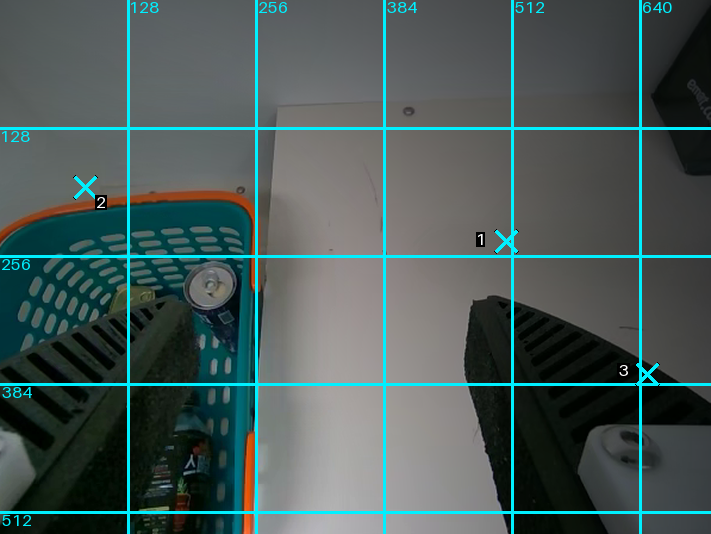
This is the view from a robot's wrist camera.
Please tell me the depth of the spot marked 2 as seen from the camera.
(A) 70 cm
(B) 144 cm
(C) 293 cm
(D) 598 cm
A
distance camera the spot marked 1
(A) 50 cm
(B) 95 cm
A
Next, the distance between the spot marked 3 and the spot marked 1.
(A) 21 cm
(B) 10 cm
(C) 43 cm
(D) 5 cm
C
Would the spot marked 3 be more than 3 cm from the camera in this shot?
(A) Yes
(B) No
A
